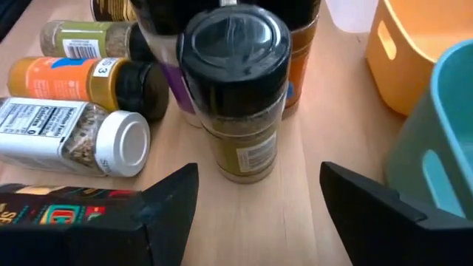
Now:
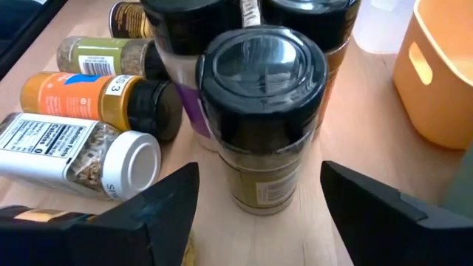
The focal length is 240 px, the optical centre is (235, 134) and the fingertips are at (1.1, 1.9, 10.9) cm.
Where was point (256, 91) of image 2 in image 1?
[231, 62]
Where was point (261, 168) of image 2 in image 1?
[240, 134]
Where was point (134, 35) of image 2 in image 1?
[117, 19]
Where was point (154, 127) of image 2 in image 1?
[142, 106]
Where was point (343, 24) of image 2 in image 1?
[310, 3]
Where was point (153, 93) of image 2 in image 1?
[139, 74]
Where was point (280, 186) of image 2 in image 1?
[259, 152]
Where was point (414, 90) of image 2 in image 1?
[382, 65]
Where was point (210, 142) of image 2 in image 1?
[195, 119]
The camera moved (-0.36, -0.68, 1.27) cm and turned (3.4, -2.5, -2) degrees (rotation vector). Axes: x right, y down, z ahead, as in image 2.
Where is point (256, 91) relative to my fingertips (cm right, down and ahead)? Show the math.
Match in image 1: (231, 62)
Lens distortion: small
Without the rotation = (231, 62) rotated by (-3.4, 2.5, 2) degrees = (244, 77)
Shift in y = 77 - 91 = -14 px
Pixels from centre = 77 - 134 = -57 px
Depth = (focal length * move down - pixels from centre * move ahead) / shift = (240 * (-0.68) - (-57) * 1.27) / (-14) = (-163.2 - (-72.39)) / (-14) = -90.81 / (-14) = 6.5 cm
Right of the camera = (x - centre x) * depth / focal length = (256 - 235) * 6.5 / 240 = 0.6 cm
Down from the camera = (y - centre y) * depth / focal length = (91 - 134) * 6.5 / 240 = -1.2 cm
Offset = (right, down, depth) - fingertips = (0.6, -1.2, 6.5) - (1.1, 1.9, 10.9) = (-0.5, -3.1, -4.4) cm
Would the fingertips close on that exact spot? no
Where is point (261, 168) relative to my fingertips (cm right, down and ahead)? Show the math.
Match in image 1: (240, 134)
Lens distortion: small
Without the rotation = (240, 134) rotated by (-3.4, 2.5, 2) degrees = (250, 149)
Shift in y = 149 - 168 = -19 px
Pixels from centre = 149 - 134 = 15 px
Depth = (focal length * move down - pixels from centre * move ahead) / shift = (240 * (-0.68) - 15 * 1.27) / (-19) = (-163.2 - 19.05) / (-19) = -182.25 / (-19) = 9.6 cm
Right of the camera = (x - centre x) * depth / focal length = (261 - 235) * 9.6 / 240 = 1.0 cm
Down from the camera = (y - centre y) * depth / focal length = (168 - 134) * 9.6 / 240 = 1.4 cm
Offset = (right, down, depth) - fingertips = (1.0, 1.4, 9.6) - (1.1, 1.9, 10.9) = (-0.1, -0.5, -1.3) cm
Would the fingertips close on that exact spot? yes
